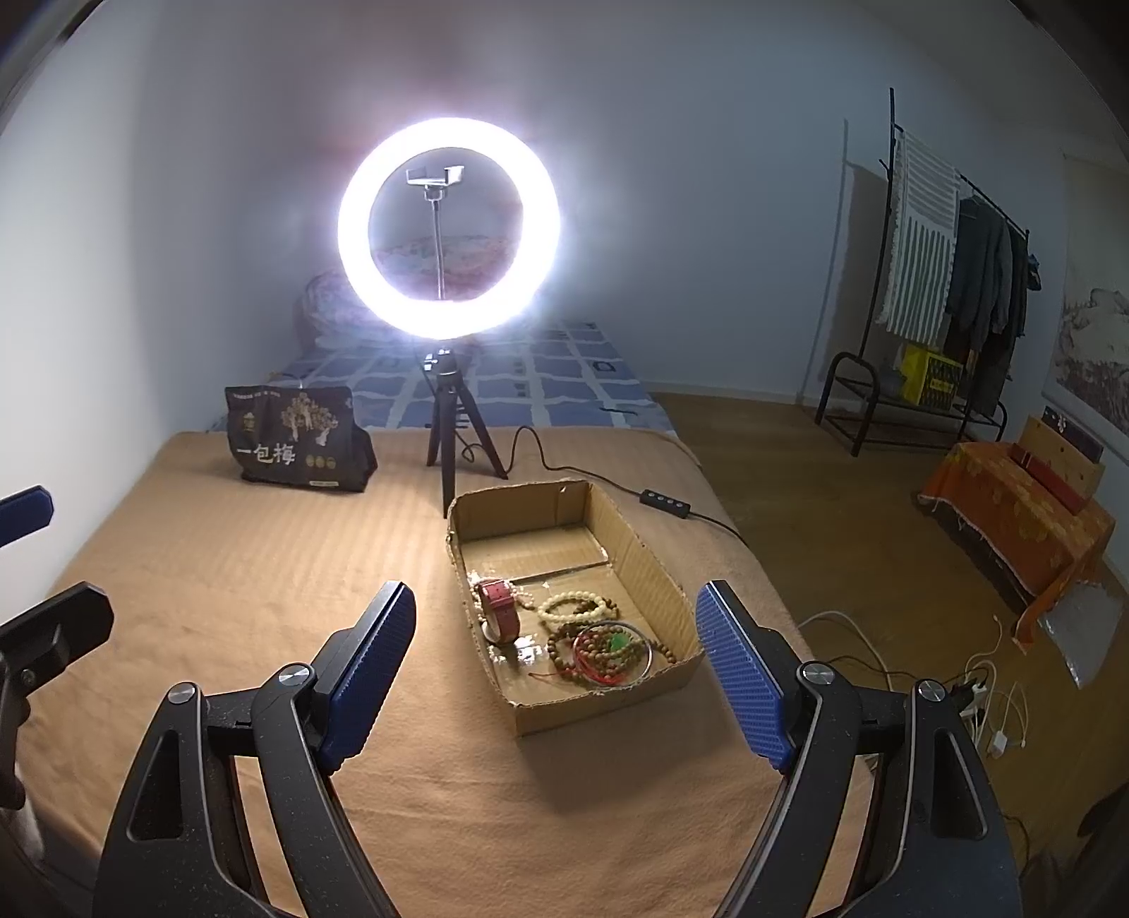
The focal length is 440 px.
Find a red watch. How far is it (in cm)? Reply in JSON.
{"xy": [495, 594], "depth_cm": 34.7}
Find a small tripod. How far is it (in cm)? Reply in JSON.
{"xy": [452, 393], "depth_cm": 51.5}
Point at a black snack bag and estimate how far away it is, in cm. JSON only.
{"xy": [300, 438], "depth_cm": 52.6}
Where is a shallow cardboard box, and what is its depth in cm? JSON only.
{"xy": [550, 537], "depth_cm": 49.7}
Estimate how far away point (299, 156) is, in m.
0.86
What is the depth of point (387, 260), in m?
0.44
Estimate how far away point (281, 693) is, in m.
0.06
